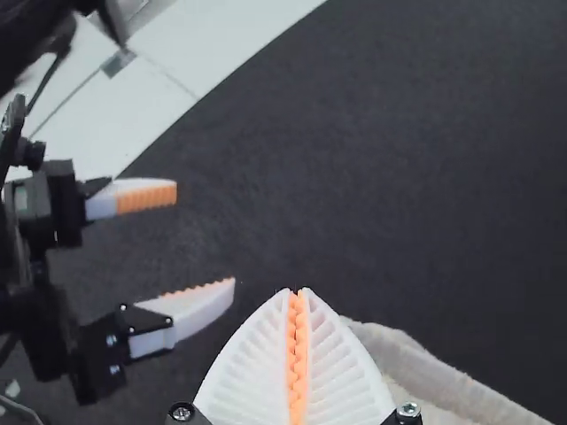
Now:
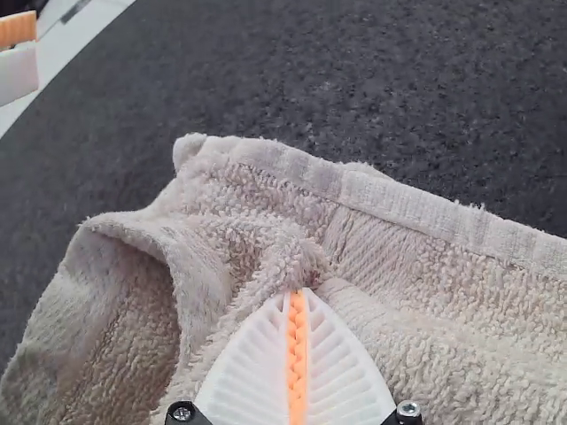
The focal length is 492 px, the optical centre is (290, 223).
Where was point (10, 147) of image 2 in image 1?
[98, 229]
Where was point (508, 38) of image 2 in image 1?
[489, 229]
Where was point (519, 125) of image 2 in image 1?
[483, 298]
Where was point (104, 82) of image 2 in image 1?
[191, 195]
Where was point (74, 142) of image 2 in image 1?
[177, 249]
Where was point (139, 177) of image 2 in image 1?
[248, 297]
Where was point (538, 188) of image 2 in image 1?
[486, 337]
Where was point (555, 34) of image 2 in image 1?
[520, 226]
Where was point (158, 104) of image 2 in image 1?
[251, 237]
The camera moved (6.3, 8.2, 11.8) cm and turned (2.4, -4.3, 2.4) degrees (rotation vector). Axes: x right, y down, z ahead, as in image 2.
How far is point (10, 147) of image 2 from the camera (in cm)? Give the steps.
In image 1: (98, 229)
Lens distortion: too large to triangulate
Estimated depth ≈ 28.6 cm
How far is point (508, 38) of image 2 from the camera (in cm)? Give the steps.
In image 1: (489, 229)
Lens distortion: too large to triangulate
Estimated depth ≈ 16.0 cm
